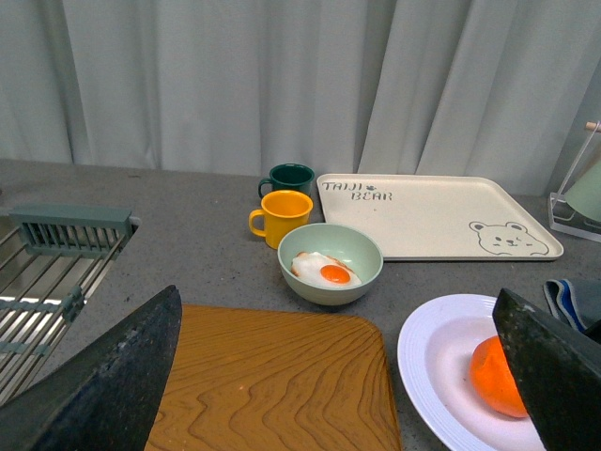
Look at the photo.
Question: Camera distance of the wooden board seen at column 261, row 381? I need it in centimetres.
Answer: 37.5 cm

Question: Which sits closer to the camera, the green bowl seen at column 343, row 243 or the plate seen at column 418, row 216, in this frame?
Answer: the green bowl

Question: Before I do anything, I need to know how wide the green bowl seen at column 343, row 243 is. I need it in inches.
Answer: 5.1 in

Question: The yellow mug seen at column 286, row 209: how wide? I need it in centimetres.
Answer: 9.0 cm

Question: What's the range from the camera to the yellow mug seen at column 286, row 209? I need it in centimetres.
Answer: 58.8 cm

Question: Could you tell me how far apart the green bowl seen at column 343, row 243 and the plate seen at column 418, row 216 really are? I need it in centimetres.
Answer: 20.8 cm

